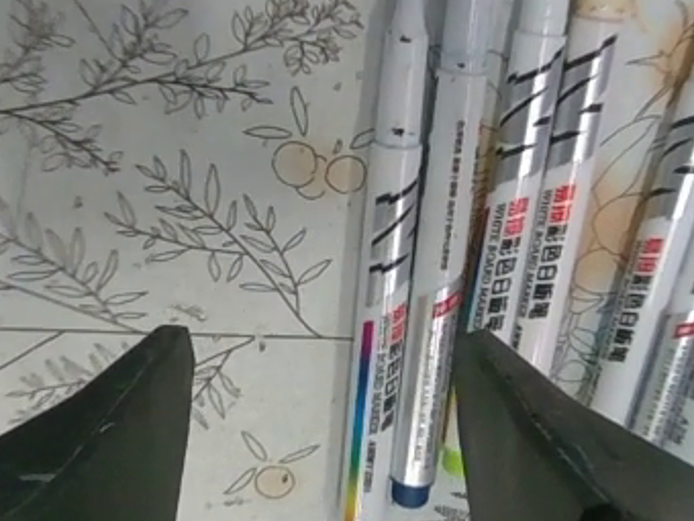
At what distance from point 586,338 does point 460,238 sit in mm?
46

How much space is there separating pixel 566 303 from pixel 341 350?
5.1 centimetres

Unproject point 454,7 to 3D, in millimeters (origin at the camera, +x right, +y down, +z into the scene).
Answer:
(20, -47, 163)

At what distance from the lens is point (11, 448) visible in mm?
92

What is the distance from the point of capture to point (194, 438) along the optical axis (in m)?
0.197

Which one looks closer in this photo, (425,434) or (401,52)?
(401,52)

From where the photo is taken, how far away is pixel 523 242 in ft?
0.591

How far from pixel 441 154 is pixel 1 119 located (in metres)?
0.084

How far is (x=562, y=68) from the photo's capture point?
0.169 meters

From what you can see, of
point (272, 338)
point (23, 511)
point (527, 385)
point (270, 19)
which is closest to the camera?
point (23, 511)

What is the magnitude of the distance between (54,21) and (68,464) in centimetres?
9.7

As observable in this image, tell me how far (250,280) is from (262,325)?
0.036 feet

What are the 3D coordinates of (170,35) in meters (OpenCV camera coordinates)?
(-0.033, -0.041, 0.161)

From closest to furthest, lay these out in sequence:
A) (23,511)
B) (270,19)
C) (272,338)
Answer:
(23,511)
(270,19)
(272,338)

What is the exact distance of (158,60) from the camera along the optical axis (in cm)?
16.2

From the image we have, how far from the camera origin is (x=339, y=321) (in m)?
0.191

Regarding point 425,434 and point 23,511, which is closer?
point 23,511

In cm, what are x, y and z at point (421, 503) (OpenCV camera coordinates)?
(1.7, 5.5, 20.3)

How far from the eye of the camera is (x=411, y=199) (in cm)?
17.8

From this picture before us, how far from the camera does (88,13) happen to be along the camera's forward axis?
15.7cm

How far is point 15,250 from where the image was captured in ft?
0.566

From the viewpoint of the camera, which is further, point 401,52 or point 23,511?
point 401,52
